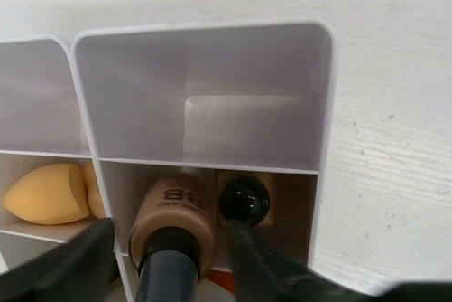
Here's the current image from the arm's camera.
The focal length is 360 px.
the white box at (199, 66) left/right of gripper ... right
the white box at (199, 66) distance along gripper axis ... 3 in
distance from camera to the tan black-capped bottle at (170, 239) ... 5 in
